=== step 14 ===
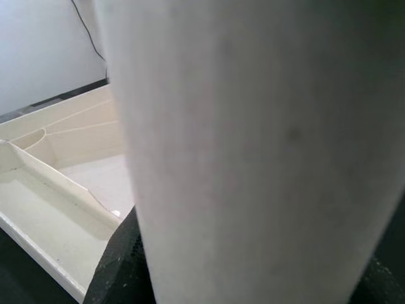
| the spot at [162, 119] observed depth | 2.0in |
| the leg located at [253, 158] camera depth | 1.8in |
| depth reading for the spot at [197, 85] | 1.7in |
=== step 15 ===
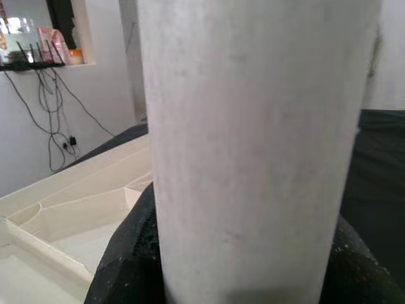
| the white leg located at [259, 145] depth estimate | 1.9in |
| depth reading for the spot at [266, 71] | 1.7in |
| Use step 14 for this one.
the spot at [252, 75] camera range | 1.6in |
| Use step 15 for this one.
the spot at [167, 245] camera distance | 2.3in |
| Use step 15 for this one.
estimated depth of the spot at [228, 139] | 1.9in |
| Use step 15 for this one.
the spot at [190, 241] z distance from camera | 2.2in |
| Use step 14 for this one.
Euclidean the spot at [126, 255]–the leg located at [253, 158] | 1.6in |
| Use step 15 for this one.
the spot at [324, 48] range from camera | 1.7in |
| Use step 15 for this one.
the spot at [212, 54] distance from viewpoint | 1.7in |
